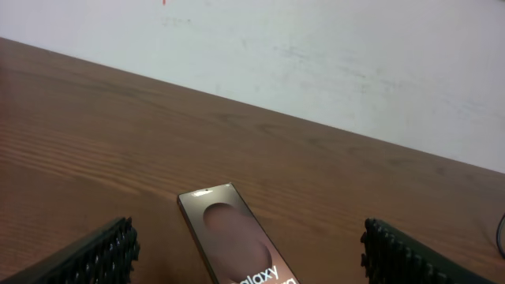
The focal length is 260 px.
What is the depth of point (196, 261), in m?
0.254
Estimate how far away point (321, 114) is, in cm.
63.0
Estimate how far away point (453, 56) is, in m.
0.561
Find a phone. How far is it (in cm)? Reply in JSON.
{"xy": [241, 255], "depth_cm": 26.4}
